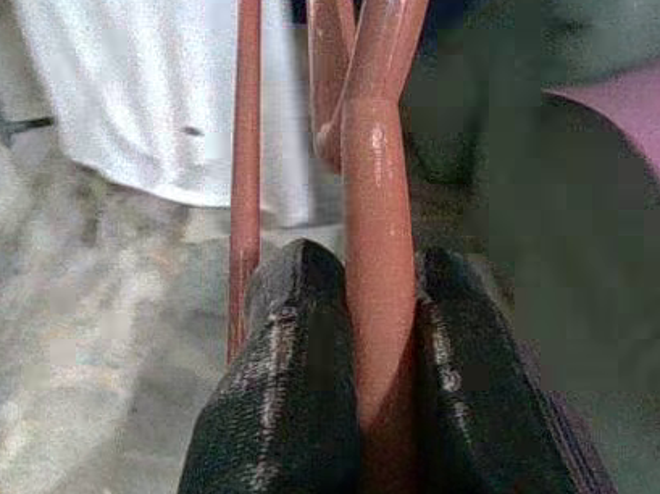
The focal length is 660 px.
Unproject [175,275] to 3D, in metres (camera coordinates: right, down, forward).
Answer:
(-0.253, 0.046, 1.059)

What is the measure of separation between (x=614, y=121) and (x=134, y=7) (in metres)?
0.533

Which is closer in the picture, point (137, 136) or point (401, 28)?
point (401, 28)

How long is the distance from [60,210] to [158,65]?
470mm

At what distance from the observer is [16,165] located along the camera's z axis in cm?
121.2

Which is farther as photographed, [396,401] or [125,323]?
[125,323]

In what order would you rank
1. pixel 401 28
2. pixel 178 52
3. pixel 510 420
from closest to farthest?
pixel 510 420, pixel 401 28, pixel 178 52

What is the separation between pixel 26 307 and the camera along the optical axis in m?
1.010

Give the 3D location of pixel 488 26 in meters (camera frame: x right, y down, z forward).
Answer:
(0.208, -0.291, 0.871)

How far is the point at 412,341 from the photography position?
70mm

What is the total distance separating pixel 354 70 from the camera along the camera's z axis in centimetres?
8.2

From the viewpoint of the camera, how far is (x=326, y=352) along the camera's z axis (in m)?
0.065

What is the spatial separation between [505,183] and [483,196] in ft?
0.295

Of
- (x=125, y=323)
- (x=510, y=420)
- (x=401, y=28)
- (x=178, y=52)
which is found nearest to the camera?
(x=510, y=420)

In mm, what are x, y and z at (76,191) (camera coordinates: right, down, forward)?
(-460, -101, 1173)

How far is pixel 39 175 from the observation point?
119.8cm

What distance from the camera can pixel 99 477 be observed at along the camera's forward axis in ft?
2.793

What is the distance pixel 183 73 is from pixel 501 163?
434mm

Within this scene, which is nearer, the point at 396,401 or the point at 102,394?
the point at 396,401

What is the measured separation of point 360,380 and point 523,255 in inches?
32.40

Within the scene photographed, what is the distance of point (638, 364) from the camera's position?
0.640 m

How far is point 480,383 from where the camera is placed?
61 mm
